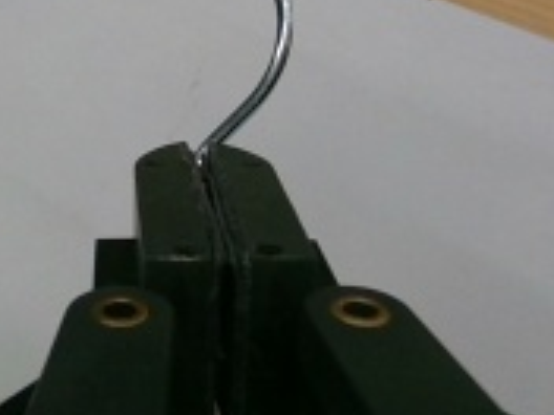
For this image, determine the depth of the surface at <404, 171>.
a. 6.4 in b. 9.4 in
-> b
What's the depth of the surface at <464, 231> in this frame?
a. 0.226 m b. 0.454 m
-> a
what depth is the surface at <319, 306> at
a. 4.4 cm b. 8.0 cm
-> b
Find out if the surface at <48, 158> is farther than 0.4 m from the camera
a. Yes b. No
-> b
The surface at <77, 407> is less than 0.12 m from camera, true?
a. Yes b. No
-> a
